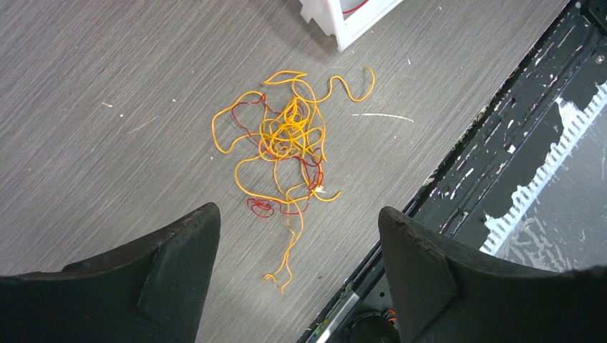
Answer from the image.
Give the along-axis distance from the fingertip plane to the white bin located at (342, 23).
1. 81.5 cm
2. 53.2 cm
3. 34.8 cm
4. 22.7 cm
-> 4
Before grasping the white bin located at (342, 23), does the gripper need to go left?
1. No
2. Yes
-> 1
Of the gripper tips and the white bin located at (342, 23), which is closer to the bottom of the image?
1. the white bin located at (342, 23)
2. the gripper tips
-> 2
